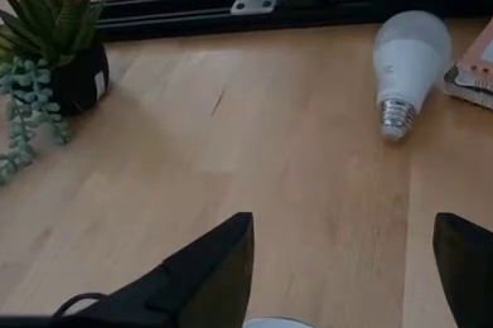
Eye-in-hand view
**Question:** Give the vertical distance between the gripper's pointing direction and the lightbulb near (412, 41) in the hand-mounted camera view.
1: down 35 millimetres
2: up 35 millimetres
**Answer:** 2

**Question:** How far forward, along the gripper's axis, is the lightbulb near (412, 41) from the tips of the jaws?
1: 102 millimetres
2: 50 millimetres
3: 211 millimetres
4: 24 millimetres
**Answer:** 3

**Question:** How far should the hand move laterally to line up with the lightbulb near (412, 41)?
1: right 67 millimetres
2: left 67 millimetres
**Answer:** 1

